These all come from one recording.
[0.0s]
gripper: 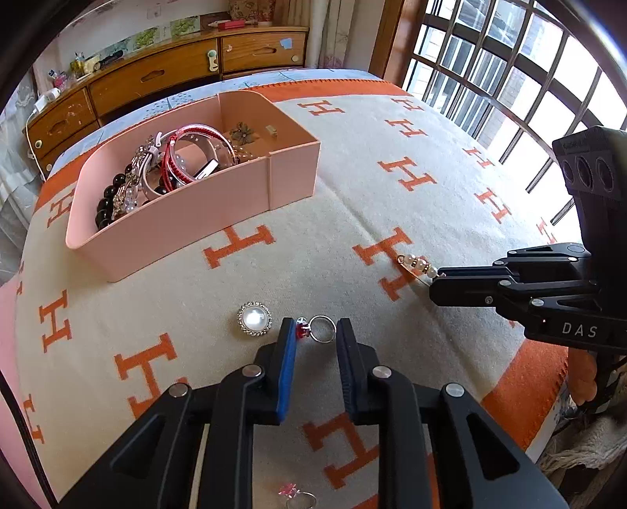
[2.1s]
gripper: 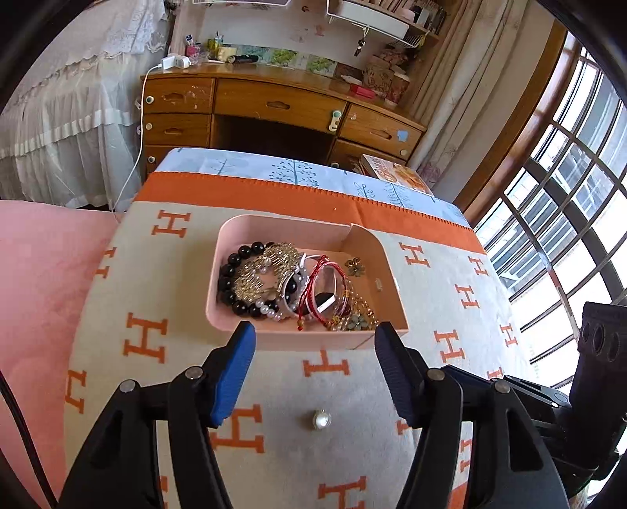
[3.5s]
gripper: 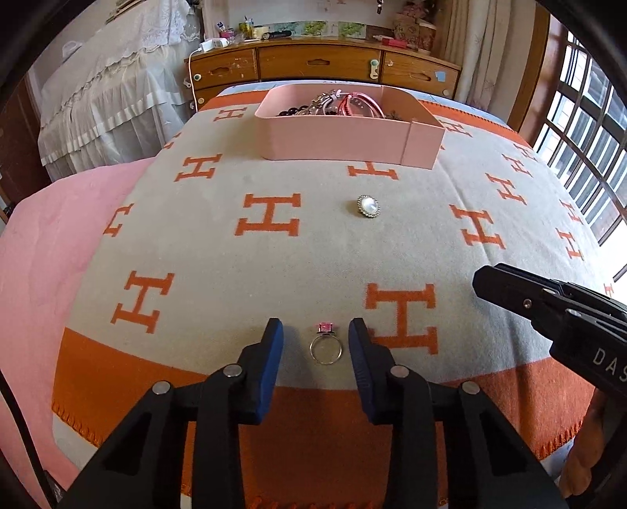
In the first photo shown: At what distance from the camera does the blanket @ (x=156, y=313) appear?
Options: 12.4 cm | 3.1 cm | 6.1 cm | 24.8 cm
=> 12.4 cm
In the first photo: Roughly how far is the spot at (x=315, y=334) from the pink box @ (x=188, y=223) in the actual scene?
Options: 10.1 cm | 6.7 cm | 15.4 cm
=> 10.1 cm
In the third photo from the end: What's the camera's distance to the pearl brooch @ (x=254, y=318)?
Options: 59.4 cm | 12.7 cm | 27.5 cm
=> 12.7 cm
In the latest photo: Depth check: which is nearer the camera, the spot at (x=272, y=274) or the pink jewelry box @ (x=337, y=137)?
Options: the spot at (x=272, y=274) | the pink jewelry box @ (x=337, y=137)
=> the spot at (x=272, y=274)
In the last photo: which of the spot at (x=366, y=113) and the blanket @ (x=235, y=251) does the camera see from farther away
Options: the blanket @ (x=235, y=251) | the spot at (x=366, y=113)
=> the spot at (x=366, y=113)
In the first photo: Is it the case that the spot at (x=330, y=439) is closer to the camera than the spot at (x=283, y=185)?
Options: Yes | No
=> Yes
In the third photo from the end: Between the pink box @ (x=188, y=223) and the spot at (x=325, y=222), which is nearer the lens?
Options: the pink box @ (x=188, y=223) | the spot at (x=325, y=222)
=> the pink box @ (x=188, y=223)
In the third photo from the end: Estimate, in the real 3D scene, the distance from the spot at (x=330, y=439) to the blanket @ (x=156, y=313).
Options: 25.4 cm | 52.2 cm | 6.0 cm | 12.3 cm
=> 12.3 cm
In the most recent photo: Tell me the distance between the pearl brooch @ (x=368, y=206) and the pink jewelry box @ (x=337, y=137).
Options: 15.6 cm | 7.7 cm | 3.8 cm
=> 7.7 cm
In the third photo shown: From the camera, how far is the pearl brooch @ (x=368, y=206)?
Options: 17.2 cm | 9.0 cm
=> 17.2 cm
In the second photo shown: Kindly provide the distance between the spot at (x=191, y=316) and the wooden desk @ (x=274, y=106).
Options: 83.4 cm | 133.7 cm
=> 83.4 cm
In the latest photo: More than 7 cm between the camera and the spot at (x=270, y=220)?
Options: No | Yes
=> Yes
